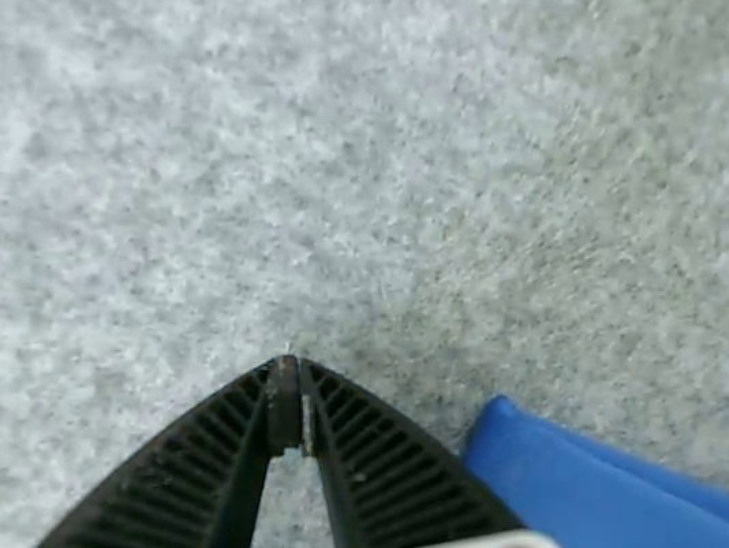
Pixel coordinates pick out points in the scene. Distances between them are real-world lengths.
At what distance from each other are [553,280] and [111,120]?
0.11 metres

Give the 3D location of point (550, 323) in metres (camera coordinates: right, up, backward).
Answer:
(0.046, -0.012, -0.156)

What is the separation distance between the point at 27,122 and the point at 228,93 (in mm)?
42

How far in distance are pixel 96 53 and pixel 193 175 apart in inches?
1.20

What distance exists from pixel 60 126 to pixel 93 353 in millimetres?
50

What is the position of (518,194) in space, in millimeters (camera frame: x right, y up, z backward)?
(35, 18, -147)

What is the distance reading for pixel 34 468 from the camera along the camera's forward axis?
0.465 feet

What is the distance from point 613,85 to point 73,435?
0.484 ft

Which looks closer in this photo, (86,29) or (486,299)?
(86,29)

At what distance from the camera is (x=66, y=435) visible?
0.14 meters

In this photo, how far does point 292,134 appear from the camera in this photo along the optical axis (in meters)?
0.13

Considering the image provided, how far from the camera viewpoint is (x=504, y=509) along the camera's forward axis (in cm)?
8.7

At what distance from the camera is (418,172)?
14.1cm

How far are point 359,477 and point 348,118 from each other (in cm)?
7.7

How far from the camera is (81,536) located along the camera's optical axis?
0.08 m

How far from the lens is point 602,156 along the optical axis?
0.15m

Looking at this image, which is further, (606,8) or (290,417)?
(606,8)

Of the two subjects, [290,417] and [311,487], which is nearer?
[290,417]

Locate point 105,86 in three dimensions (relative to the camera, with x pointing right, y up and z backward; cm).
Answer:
(-5.3, 3.9, -12.5)

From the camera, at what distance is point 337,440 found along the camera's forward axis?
0.10 metres

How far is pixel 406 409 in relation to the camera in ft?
0.51
